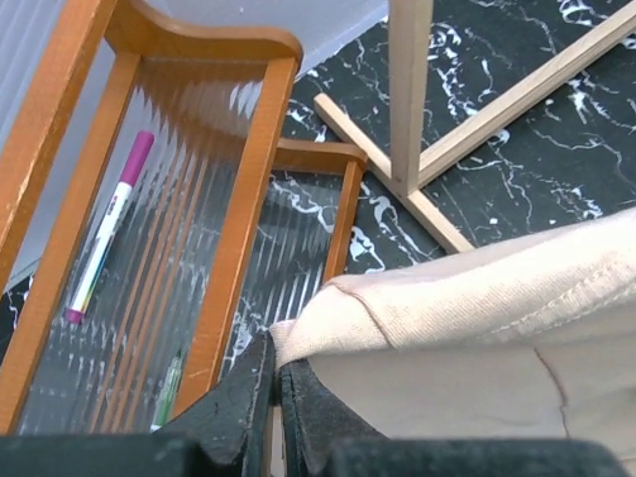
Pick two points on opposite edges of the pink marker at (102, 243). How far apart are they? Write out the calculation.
Actual size: about 14.2 cm
Edge pixels: (71, 322), (147, 132)
Size in the image = sqrt((147 - 71)^2 + (322 - 132)^2) = 205 px
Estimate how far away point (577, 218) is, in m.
0.430
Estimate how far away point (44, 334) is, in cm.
32.0
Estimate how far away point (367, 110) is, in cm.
50.9
